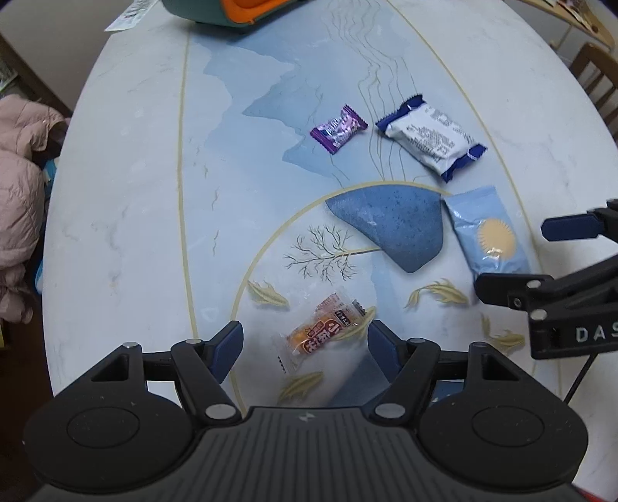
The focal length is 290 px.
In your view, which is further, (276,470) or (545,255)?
(545,255)

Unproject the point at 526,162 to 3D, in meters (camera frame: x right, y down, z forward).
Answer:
(0.221, -0.096, 0.216)

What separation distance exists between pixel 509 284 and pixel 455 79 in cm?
24.8

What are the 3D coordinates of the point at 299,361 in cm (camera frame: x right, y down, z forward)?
(-0.4, 7.1, 19.0)

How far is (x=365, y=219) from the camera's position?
21.1 cm

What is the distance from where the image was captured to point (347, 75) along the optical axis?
0.808 feet

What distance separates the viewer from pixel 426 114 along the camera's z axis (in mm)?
214

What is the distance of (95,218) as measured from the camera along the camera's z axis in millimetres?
225

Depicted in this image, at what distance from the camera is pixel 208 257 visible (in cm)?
21.0

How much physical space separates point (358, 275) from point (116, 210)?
0.727 ft

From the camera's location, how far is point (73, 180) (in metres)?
0.24

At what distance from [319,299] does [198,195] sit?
12.8 centimetres

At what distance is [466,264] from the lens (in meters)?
0.20

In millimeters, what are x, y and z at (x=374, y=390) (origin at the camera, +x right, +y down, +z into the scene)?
(48, 93, 182)

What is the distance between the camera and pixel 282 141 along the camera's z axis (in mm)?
230

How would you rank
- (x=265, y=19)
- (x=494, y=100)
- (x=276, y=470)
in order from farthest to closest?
(x=265, y=19), (x=494, y=100), (x=276, y=470)

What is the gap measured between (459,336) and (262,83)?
0.29 metres

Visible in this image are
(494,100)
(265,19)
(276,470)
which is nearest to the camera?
(276,470)

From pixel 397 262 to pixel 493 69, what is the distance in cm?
29.8

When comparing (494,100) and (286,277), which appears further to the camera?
(494,100)

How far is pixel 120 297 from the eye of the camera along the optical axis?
20.6cm

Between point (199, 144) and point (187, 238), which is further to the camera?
point (199, 144)

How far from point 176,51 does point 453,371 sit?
1.390 feet
